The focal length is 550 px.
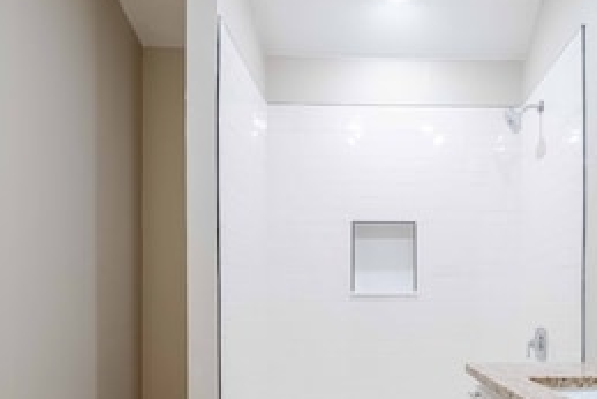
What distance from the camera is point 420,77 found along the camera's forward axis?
11.3ft

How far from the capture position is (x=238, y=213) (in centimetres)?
269

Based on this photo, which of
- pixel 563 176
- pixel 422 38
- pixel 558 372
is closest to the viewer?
pixel 558 372

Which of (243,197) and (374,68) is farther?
(374,68)

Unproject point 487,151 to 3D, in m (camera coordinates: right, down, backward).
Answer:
(1.17, -0.28, -3.32)

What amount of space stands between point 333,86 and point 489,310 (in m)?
1.63

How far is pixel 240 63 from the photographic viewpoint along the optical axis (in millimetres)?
2896

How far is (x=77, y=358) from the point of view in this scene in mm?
2572

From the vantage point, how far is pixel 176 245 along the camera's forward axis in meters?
3.36

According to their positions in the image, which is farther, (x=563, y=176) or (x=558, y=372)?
(x=563, y=176)

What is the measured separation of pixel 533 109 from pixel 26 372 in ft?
8.81

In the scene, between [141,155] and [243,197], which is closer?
[243,197]

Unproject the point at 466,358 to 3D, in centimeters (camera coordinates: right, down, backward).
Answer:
(102, 95, -307)

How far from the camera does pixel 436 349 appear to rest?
3115 millimetres

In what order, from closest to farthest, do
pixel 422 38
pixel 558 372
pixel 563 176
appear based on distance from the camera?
1. pixel 558 372
2. pixel 563 176
3. pixel 422 38

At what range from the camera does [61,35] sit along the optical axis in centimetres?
269

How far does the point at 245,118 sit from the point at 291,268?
0.89 meters

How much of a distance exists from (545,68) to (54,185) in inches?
92.4

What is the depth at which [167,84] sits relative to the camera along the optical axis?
3.57 m

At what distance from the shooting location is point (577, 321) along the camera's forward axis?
2.11m

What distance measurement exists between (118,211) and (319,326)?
4.03 feet

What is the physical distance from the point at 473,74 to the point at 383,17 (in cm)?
71

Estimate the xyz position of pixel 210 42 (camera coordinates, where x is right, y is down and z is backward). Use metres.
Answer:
(-0.30, -0.58, -2.45)
